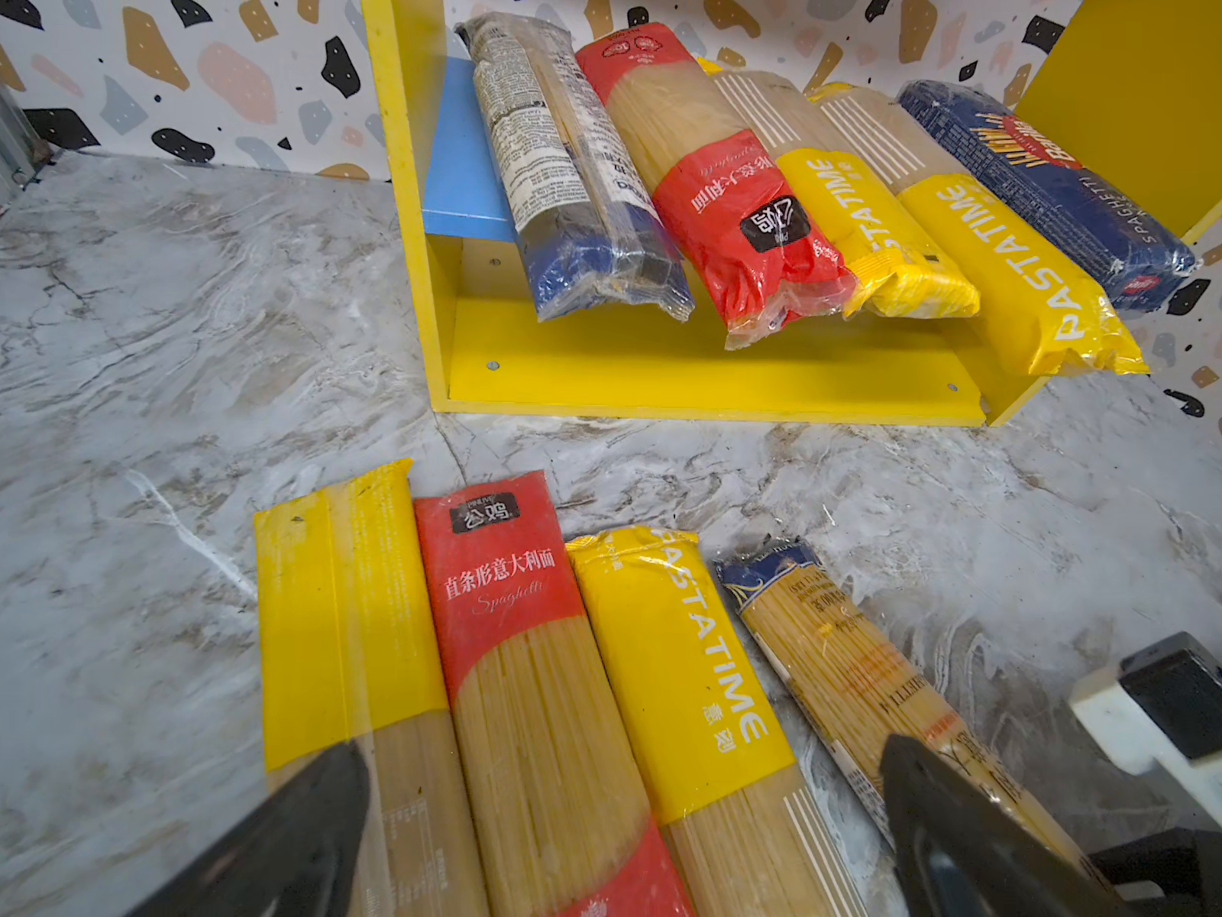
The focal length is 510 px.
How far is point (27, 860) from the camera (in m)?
0.214
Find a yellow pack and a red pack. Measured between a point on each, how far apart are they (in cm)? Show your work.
Yellow pack: pixel (700, 720), depth ~ 26.4 cm
Red pack: pixel (771, 269), depth ~ 25.2 cm
Gap in the image plane ~ 21.4 cm
Depth gap = 26.4 - 25.2 = 1.2 cm
Straight-line distance = sqrt(gap in the image plane**2 + depth gap**2) = sqrt(21.4**2 + 1.2**2) = 21.4 cm
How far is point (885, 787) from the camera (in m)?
0.093
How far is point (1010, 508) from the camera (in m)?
0.431
